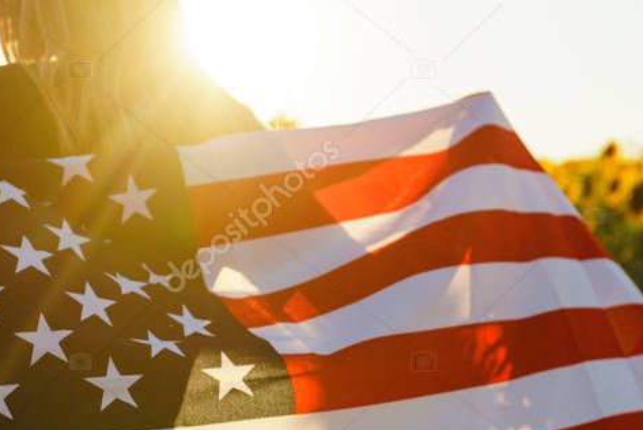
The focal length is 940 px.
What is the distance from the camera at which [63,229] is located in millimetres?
2608

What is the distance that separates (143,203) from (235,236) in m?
0.42

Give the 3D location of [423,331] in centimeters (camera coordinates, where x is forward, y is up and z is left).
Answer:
(303, -37, -32)

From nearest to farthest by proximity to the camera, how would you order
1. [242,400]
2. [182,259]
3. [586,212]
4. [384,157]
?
1. [242,400]
2. [182,259]
3. [384,157]
4. [586,212]

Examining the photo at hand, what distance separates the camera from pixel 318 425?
8.82 feet

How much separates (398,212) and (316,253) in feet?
1.15

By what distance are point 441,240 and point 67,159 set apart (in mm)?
1289

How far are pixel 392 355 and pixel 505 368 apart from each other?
14.7 inches

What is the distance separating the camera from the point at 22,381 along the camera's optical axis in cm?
225

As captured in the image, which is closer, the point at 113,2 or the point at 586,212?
the point at 113,2

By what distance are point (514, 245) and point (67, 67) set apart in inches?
64.7

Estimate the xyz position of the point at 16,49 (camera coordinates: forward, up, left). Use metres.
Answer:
(3.25, 0.59, 1.07)

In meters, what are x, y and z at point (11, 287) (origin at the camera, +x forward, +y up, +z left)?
(2.36, -0.19, 0.81)

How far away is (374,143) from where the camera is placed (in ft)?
11.8

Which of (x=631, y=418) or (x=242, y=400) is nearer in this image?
(x=242, y=400)

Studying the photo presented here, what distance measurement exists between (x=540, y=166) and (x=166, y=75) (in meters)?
1.42

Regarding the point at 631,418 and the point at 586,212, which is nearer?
the point at 631,418

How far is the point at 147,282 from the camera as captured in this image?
274 centimetres

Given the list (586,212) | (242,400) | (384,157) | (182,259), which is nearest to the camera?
(242,400)

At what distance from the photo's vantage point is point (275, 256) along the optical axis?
10.7 ft

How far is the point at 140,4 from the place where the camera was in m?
3.30

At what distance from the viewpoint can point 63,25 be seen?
126 inches

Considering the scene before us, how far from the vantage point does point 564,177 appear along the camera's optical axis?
1050 cm
